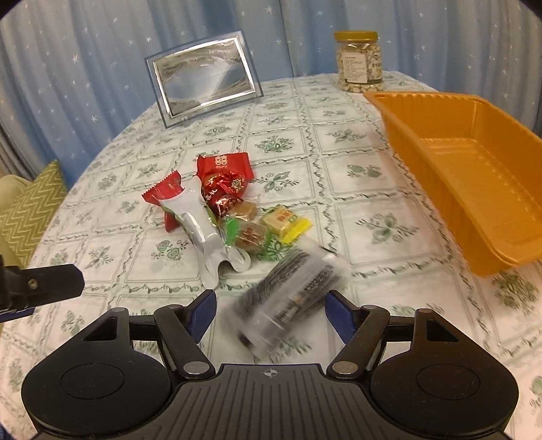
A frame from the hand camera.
How far apart are the empty orange tray at (x=474, y=176) and the white-and-green pouch at (x=200, y=223) in real space, point to point in cm?
Between the empty orange tray at (x=474, y=176) and the white-and-green pouch at (x=200, y=223), the distance is 31.0 centimetres.
The empty orange tray at (x=474, y=176): how much farther than the spot at (x=467, y=204) in cm?
The front-to-back separation from the spot at (x=467, y=204) back to the empty orange tray at (x=474, y=176) is 10.5 centimetres.
Need to know how much deeper the spot at (x=433, y=103) is than the white-and-green pouch at (x=200, y=223). Give it in cm.
The front-to-back separation from the white-and-green pouch at (x=200, y=223) back to the spot at (x=433, y=103) is 4.7 centimetres.
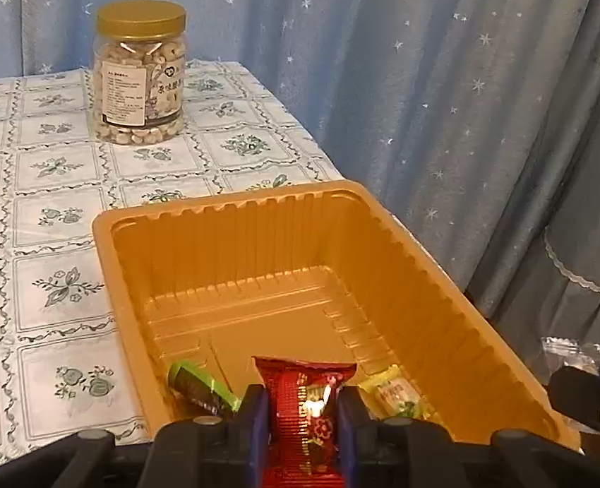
How far apart are the yellow pack at (x=394, y=392) and the jar at (x=138, y=73) in real space, point to point in cm?
Between the yellow pack at (x=394, y=392) and the jar at (x=138, y=73), the distance is 38.4 centimetres.
The green pack at (x=203, y=388): how much farther than the red snack at (x=304, y=423) in cm?
The front-to-back separation from the red snack at (x=304, y=423) back to the green pack at (x=203, y=388) is 14.1 centimetres.
Need to know how much deeper the spot at (x=37, y=11) is than the yellow pack at (x=394, y=392). Give it in cm.
The front-to-back separation from the yellow pack at (x=394, y=392) back to the spot at (x=37, y=11) is 29.6 centimetres.
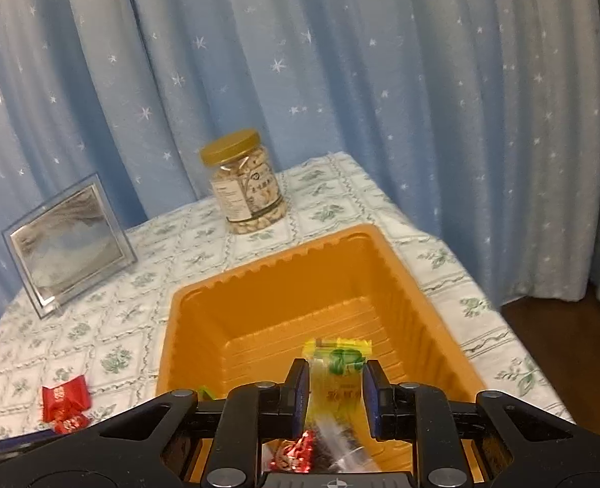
How far apart are the yellow-green packet at (x=338, y=363) and the spot at (x=316, y=168) in real space, point to point in cm?
Between the yellow-green packet at (x=338, y=363) and the spot at (x=316, y=168), the distance is 62.5 centimetres.
The spot at (x=316, y=168): how much farther than the spot at (x=376, y=312) in cm?
The front-to-back separation from the spot at (x=376, y=312) back to the spot at (x=316, y=168) is 37.7 centimetres.
Need to know how much deeper the spot at (x=49, y=56) is than the yellow-green packet at (x=338, y=363). Give it in cm.
The front-to-back separation from the yellow-green packet at (x=338, y=363) back to the spot at (x=49, y=56) is 50.9 centimetres.
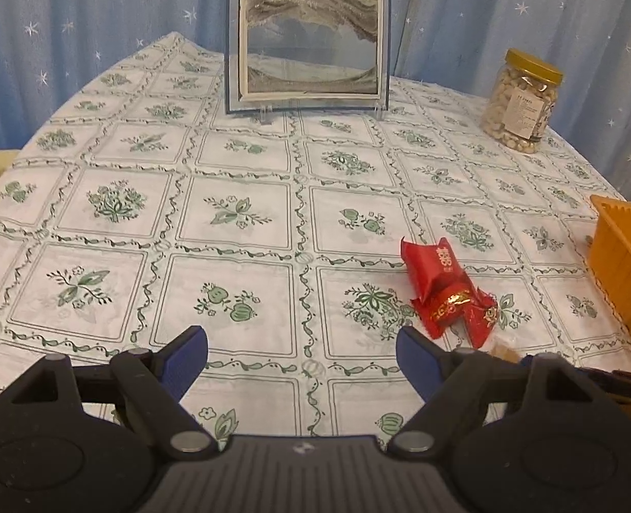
How far apart are the spot at (x=241, y=184) and the red packets at (x=441, y=284) in real space, point to point in cm?
Between the spot at (x=241, y=184) and the red packets at (x=441, y=284), the distance is 18.1 centimetres.
The red packets at (x=441, y=284): how much farther than the spot at (x=357, y=400) in cm?
The front-to-back separation from the spot at (x=357, y=400) back to the red packets at (x=441, y=284) is 4.7 centimetres.
Need to know how much deeper the spot at (x=215, y=58) is than the spot at (x=241, y=184). Give it in cm.
The front-to-back separation from the spot at (x=241, y=184) back to the spot at (x=215, y=58) is 23.1 centimetres.
